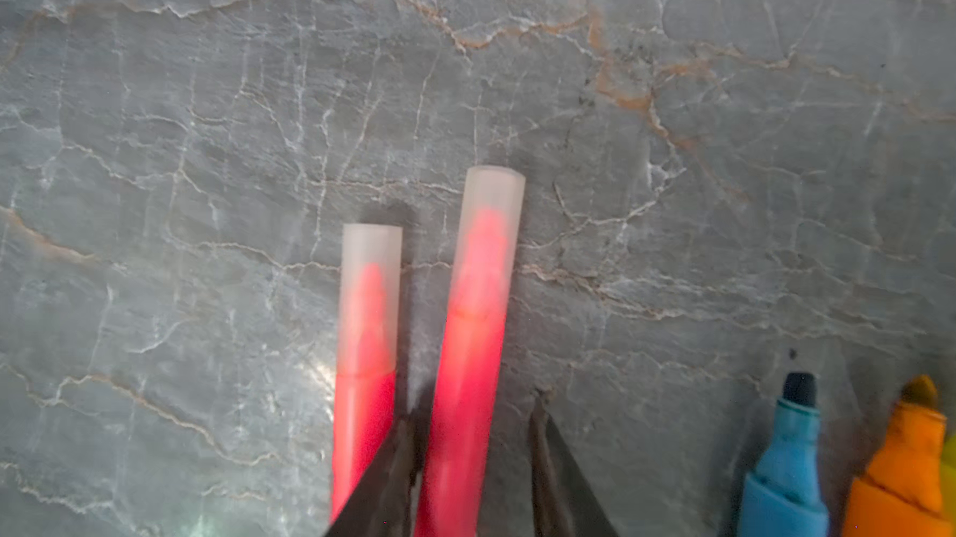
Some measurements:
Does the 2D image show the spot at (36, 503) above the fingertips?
No.
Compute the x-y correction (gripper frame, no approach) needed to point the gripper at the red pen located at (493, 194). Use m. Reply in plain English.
Aligning the claw with the red pen located at (493, 194) in gripper coordinates takes 0.007 m to the right and 0.054 m up.
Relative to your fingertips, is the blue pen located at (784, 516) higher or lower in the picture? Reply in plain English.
The blue pen located at (784, 516) is lower in the picture.
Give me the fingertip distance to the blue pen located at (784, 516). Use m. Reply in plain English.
Straight-line range from the fingertips to the blue pen located at (784, 516): 0.073 m.
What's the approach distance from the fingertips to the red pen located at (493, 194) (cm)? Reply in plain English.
The forward distance from the fingertips along the gripper's pointing direction to the red pen located at (493, 194) is 2.2 cm.
